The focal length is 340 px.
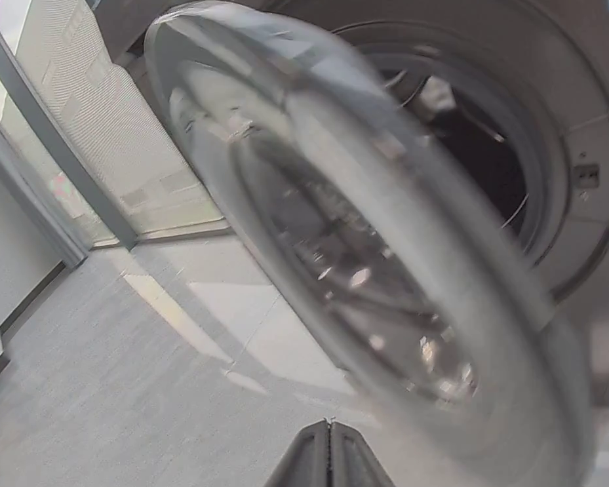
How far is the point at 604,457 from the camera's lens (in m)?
0.359

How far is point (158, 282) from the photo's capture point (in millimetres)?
1717

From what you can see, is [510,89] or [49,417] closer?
[510,89]

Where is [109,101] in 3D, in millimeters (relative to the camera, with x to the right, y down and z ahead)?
(-997, -721, 1527)

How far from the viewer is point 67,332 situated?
1.844m

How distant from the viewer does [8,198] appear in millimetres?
2720

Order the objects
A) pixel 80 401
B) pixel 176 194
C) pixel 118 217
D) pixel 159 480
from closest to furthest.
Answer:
1. pixel 159 480
2. pixel 80 401
3. pixel 176 194
4. pixel 118 217

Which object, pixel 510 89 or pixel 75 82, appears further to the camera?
pixel 75 82

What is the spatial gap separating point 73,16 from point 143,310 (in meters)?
1.435

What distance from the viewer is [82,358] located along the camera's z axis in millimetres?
1486

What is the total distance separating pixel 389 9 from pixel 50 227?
356.2cm

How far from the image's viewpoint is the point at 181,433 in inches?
33.04

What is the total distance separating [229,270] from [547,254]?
50.01 inches

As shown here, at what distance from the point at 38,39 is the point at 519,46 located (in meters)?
2.315

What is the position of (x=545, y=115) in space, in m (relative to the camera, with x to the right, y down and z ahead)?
(0.192, -0.104, 0.225)

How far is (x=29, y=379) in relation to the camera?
162.7 cm

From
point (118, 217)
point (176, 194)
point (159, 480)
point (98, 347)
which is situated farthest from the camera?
point (118, 217)

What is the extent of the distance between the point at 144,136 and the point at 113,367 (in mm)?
1107

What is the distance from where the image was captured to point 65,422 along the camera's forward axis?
1136 mm

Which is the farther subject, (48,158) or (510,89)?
(48,158)

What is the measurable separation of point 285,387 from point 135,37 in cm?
77.8

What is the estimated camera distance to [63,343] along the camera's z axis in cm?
175.6

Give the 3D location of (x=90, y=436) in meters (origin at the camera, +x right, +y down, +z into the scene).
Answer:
(-0.766, 0.681, 0.998)
